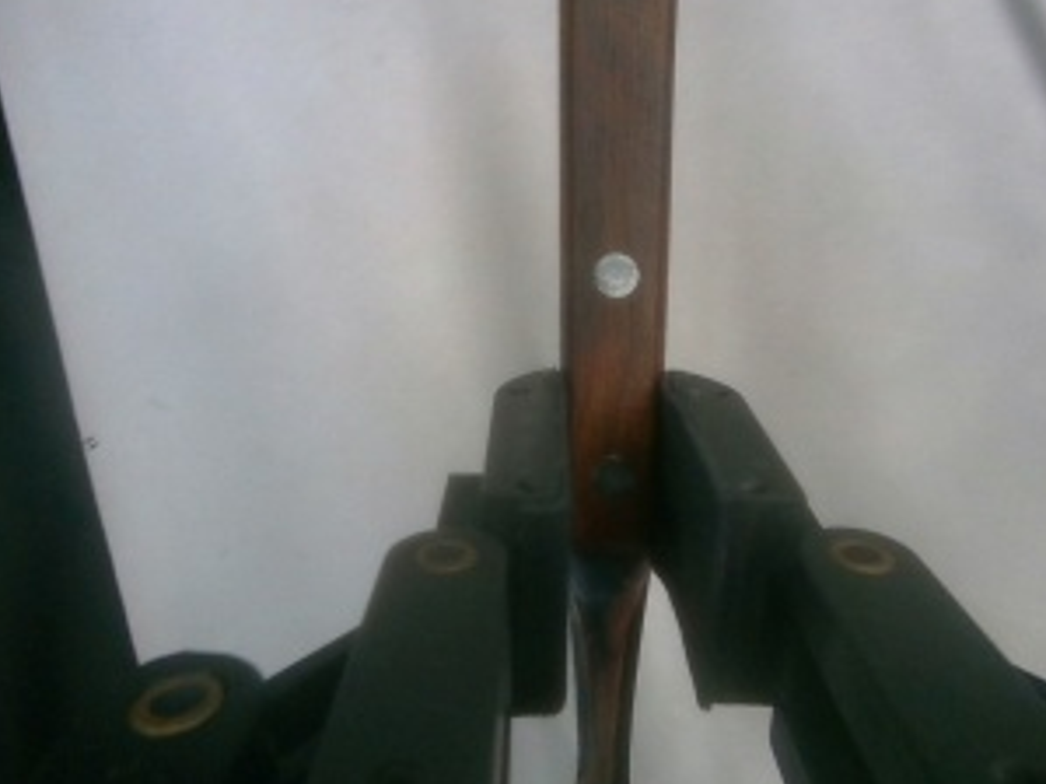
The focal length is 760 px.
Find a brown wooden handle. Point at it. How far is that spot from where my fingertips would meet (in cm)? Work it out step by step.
Where the fingertips would meet: pixel (605, 426), depth ≈ 11.2 cm
Brown wooden handle: pixel (620, 141), depth ≈ 8.4 cm
Forward = object depth - fingertip depth = 8.4 - 11.2 = -2.8 cm
Right of the fingertips ≈ 0.0 cm
Down from the fingertips ≈ -3.3 cm
Distance = sqrt(forward^2 + right^2 + down^2) = sqrt((-2.8)^2 + 0.0^2 + (-3.3)^2) = 4.3 cm
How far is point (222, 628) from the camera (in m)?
0.156
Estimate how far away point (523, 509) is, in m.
0.071
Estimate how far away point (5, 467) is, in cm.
21.2
